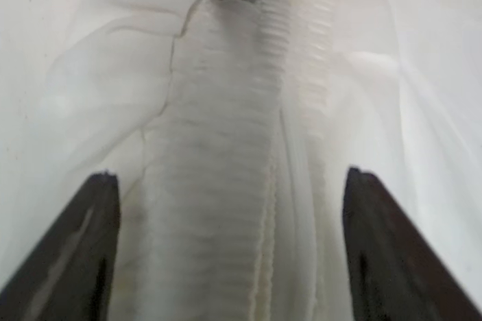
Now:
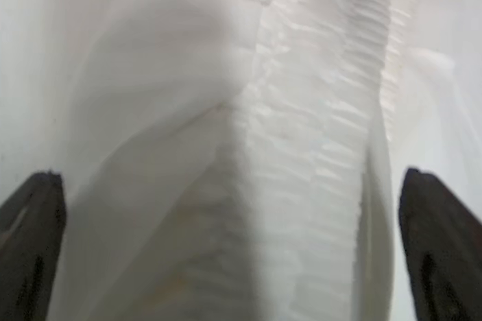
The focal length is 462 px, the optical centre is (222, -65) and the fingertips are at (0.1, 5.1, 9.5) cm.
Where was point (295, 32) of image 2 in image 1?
[207, 56]
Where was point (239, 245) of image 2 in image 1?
[165, 246]
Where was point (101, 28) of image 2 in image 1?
[43, 67]
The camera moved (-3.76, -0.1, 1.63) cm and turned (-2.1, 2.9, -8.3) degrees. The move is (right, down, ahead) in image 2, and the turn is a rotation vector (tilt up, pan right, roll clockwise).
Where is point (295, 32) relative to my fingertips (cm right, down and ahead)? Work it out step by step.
Match in image 1: (207, 56)
Lens distortion: small
Corrected for the turn = (207, 56) rotated by (2.1, -2.9, 8.3) degrees = (168, 33)
Shift in x = 168 - 295 = -127 px
Pixels from centre = 168 - 222 = -54 px
Depth = (focal length * move right - pixels from centre * move ahead) / shift = (462 * (-3.76) - (-54) * 1.63) / (-127) = (-1737.12 - (-88.02)) / (-127) = -1649.1 / (-127) = 13.0 cm
Right of the camera: about 2.0 cm
Down from the camera: about 2.5 cm
Offset = (right, down, depth) - fingertips = (2.0, 2.5, 13.0) - (0.1, 5.1, 9.5) = (1.9, -2.6, 3.5) cm
Is that point where the fingertips would close? no
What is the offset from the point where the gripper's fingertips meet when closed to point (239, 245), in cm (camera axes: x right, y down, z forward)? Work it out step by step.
Match in image 1: (165, 246)
Lens distortion: small
Corrected for the turn = (165, 246) rotated by (2.1, -2.9, 8.3) degrees = (100, 212)
Shift in x = 100 - 239 = -139 px
Pixels from centre = 100 - 222 = -122 px
Depth = (focal length * move right - pixels from centre * move ahead) / shift = (462 * (-3.76) - (-122) * 1.63) / (-139) = (-1737.12 - (-198.86)) / (-139) = -1538.26 / (-139) = 11.1 cm
Right of the camera: about 0.4 cm
Down from the camera: about 7.0 cm
Offset = (right, down, depth) - fingertips = (0.4, 7.0, 11.1) - (0.1, 5.1, 9.5) = (0.3, 1.9, 1.6) cm
Is that point where the fingertips would close? no
